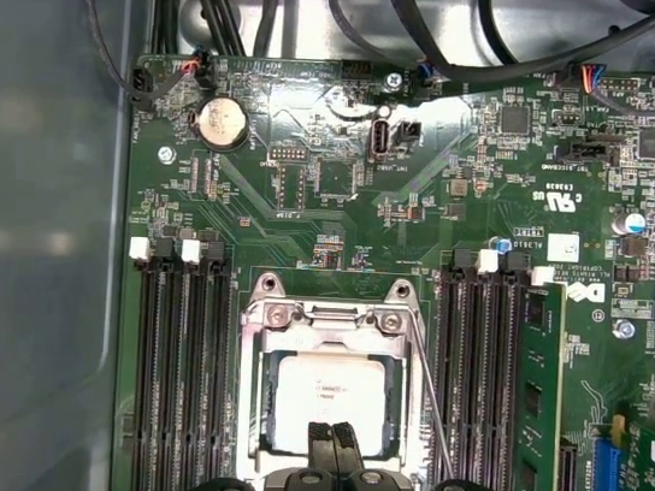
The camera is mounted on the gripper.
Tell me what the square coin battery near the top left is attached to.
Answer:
The battery is round, and it's on the green circuit board.
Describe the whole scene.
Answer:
The inside of a computer case is seen from above, with a green circuit board covered in small components. A metal-framed processor socket sits between two banks of black memory slots, and dark gripper fingers reach in from the bottom edge. Black cables run across the top, and a plain grey metal surface is on the left.
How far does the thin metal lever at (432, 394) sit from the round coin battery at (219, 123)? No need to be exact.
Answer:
14 cm or so.
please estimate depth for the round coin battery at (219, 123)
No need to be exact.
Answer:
Its depth is about 19 cm.
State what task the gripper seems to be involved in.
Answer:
Installing or removing a computer processor.
